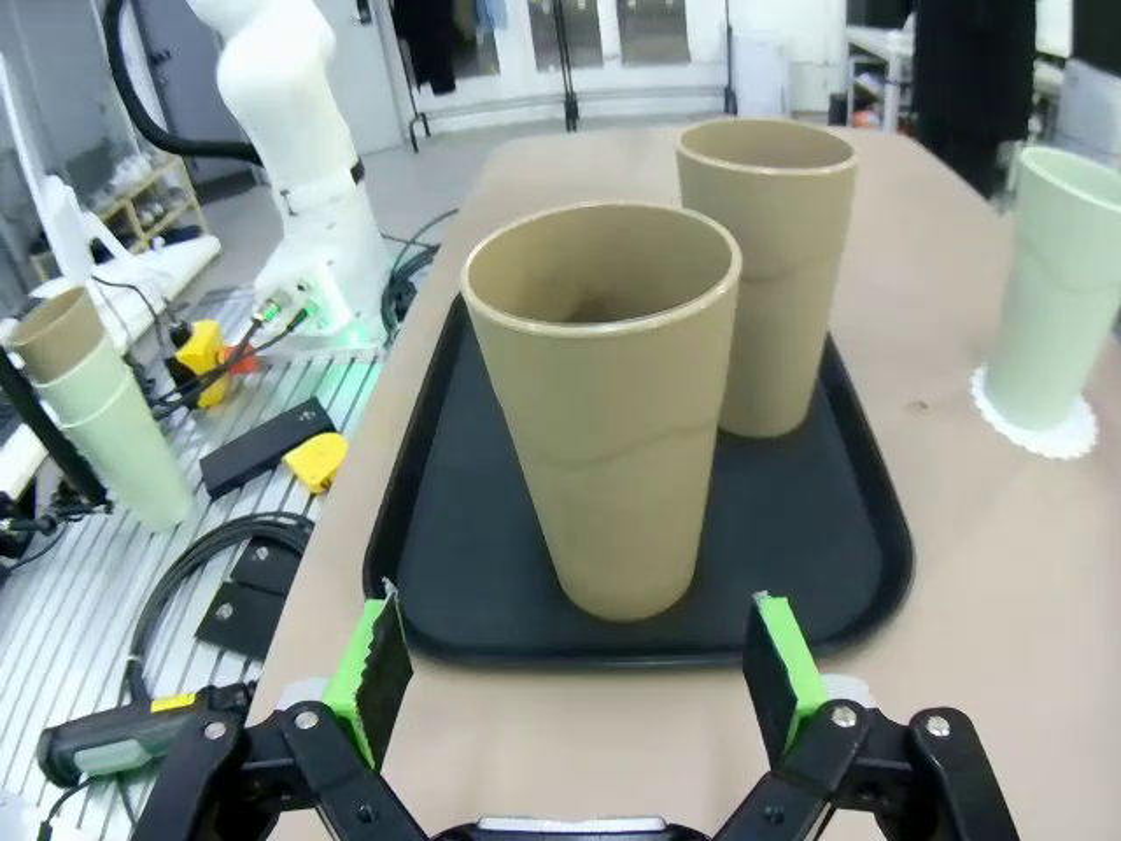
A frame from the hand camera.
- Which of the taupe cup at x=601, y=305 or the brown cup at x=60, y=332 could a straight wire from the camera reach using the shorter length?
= the taupe cup
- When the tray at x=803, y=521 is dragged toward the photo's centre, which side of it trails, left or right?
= right
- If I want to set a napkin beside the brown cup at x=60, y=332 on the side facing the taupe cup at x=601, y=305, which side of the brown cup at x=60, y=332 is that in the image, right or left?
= right
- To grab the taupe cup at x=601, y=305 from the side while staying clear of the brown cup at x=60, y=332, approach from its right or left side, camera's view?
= right
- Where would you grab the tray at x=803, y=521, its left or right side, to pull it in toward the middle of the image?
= left
